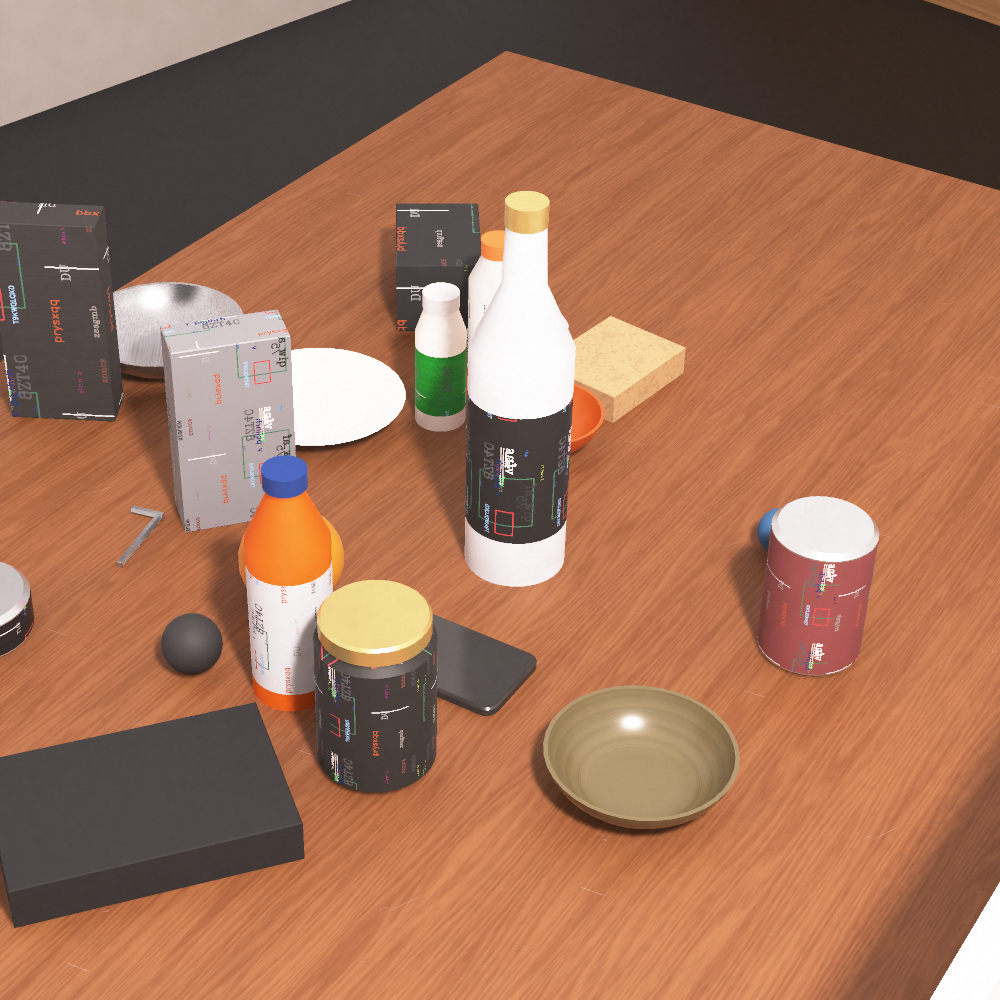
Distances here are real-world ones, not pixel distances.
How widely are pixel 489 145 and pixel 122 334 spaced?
51.6 centimetres

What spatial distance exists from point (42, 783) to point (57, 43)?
10.516ft

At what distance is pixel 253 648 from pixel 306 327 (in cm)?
49.5

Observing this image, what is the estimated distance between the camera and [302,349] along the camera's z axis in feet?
5.659

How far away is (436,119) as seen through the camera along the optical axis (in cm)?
213.9

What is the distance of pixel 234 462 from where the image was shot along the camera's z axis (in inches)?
59.65

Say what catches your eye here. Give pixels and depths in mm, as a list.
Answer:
- box [58, 312]: 1599 mm
- bottle [440, 360]: 1618 mm

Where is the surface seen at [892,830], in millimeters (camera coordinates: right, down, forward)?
(254, 214, 1299)

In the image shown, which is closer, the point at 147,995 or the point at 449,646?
the point at 147,995

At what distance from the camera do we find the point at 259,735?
1310 mm

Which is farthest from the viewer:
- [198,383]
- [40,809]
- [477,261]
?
[477,261]

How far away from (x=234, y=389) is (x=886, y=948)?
615 millimetres

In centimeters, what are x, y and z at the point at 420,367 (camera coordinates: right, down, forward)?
(-6.5, -10.8, 163.1)

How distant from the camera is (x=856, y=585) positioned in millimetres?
1375

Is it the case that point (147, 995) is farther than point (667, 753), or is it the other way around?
point (667, 753)

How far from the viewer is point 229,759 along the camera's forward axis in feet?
4.235

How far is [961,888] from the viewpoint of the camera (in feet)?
4.132

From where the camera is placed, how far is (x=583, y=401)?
1660mm
